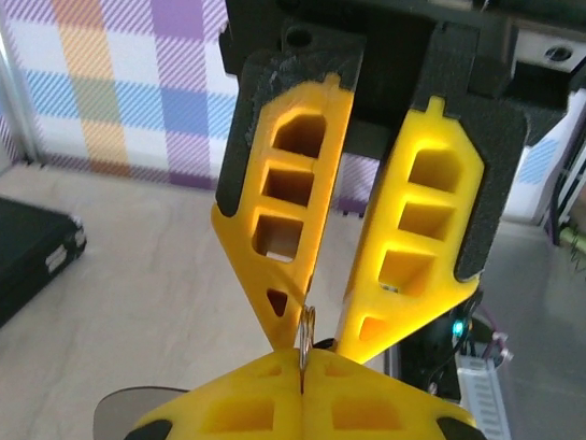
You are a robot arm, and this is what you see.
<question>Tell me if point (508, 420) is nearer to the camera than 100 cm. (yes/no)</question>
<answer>yes</answer>
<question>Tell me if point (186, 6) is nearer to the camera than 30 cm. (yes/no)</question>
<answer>no</answer>
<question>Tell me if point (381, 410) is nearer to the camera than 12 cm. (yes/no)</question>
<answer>yes</answer>
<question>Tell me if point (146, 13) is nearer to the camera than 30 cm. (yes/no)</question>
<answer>no</answer>
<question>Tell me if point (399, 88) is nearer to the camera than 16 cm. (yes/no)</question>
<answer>yes</answer>
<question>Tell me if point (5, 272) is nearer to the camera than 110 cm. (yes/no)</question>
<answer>yes</answer>
